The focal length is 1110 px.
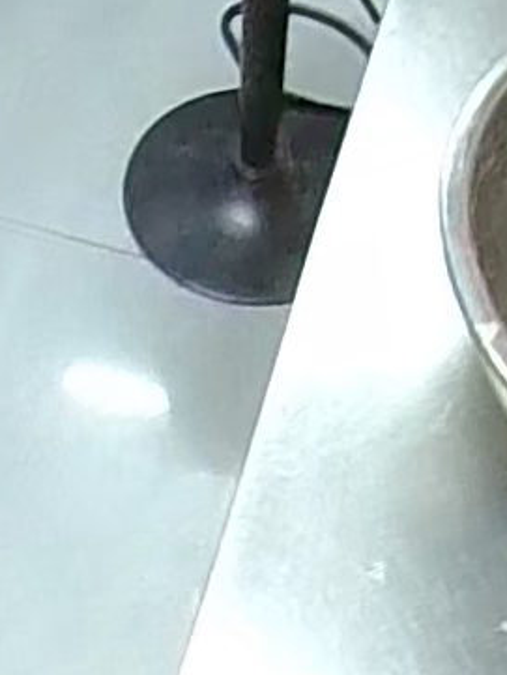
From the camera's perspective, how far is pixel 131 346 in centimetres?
150.6

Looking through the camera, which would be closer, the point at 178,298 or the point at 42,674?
the point at 42,674

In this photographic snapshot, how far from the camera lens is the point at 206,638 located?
0.482m

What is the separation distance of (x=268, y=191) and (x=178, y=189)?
146 mm

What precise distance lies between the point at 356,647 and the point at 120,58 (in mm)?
1439

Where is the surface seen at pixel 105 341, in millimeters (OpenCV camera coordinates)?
(-201, 6, 1516)

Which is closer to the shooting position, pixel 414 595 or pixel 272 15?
pixel 414 595

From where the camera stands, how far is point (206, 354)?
147.8cm

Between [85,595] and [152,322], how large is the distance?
15.12 inches

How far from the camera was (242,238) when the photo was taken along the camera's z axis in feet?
4.922

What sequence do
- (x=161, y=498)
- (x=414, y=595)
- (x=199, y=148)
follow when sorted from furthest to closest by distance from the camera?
(x=199, y=148) > (x=161, y=498) > (x=414, y=595)

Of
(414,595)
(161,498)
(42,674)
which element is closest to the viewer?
(414,595)

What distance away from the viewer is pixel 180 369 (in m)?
1.485

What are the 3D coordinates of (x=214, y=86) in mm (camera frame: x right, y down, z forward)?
(-57, -366, 1665)

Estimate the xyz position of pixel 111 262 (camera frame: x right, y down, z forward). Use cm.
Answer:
(-19.4, -10.1, 153.0)

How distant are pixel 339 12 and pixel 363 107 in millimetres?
873

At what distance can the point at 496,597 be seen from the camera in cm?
49.5

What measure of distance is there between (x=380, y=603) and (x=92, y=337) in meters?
1.070

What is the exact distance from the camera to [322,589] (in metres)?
0.495

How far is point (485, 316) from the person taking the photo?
1.425 feet

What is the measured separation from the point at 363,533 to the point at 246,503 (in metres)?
0.057

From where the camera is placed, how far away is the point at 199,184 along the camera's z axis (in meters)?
1.573
